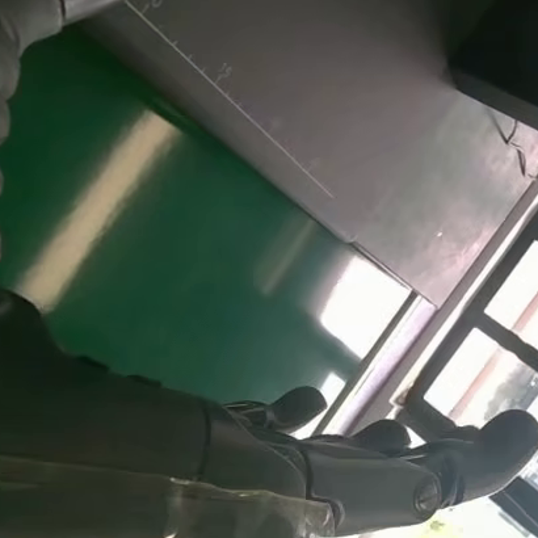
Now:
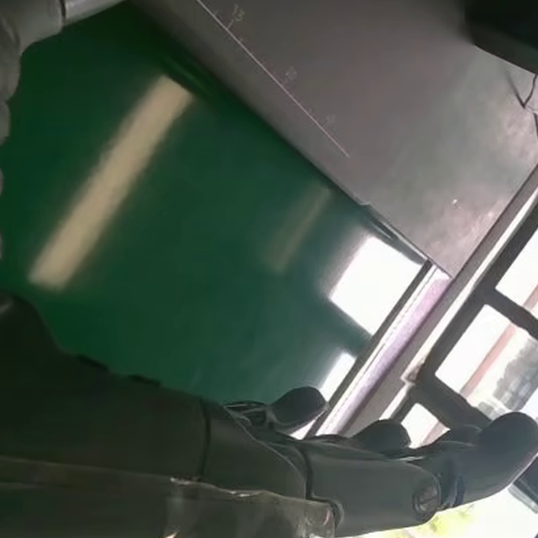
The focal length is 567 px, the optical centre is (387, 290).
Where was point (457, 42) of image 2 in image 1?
[439, 87]
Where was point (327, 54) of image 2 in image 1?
[311, 103]
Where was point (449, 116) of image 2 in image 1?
[432, 155]
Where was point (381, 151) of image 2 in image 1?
[364, 191]
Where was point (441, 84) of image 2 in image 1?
[424, 126]
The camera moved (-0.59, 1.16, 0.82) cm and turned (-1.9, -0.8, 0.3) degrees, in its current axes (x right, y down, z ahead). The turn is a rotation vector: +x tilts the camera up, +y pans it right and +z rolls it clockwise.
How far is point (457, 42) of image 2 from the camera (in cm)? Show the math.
Same point in image 1: (439, 87)
Lens distortion: small
With the camera's turn undone = (439, 87) rotated by (1.9, 0.8, -0.3) degrees = (447, 65)
Disparity in y = 65 − 42 = 23 px
Pixels from centre = 65 − 290 = -225 px
Depth = (focal length × move down − pixels from centre × move ahead) ÷ disparity = (567 × 1.16 − (-225) × 0.82) ÷ 23 = (657.72 − (-184.5)) ÷ 23 = 842.22 ÷ 23 = 36.6 cm
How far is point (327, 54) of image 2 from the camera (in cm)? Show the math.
Same point in image 1: (311, 103)
Lens distortion: small
With the camera's turn undone = (311, 103) rotated by (1.9, 0.8, -0.3) degrees = (317, 83)
Disparity in y = 83 − 54 = 29 px
Pixels from centre = 83 − 290 = -207 px
Depth = (focal length × move down − pixels from centre × move ahead) ÷ disparity = (567 × 1.16 − (-207) × 0.82) ÷ 29 = (657.72 − (-169.74)) ÷ 29 = 827.46 ÷ 29 = 28.5 cm
